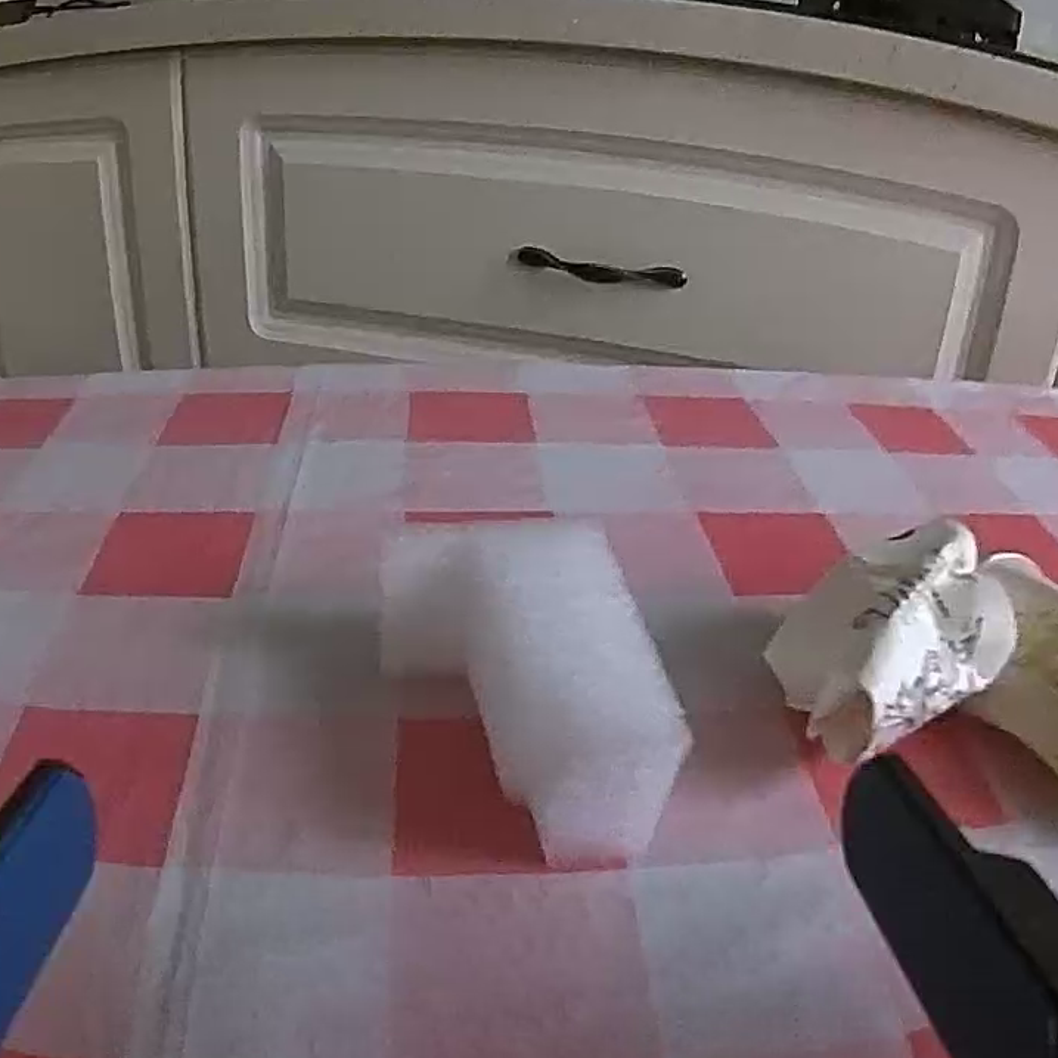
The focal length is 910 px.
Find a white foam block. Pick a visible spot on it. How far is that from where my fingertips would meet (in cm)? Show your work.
Where the fingertips would meet: pixel (467, 750), depth ≈ 13.1 cm
White foam block: pixel (576, 698), depth ≈ 19.2 cm
Forward = object depth - fingertip depth = 19.2 - 13.1 = 6.1 cm
Right of the fingertips ≈ 2.3 cm
Down from the fingertips ≈ 0.5 cm
Straight-line distance = √(forward² + right² + down²) = √(6.1² + 2.3² + 0.5²) = 6.5 cm
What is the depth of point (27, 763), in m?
0.23
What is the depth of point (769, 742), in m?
0.25
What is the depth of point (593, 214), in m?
0.65
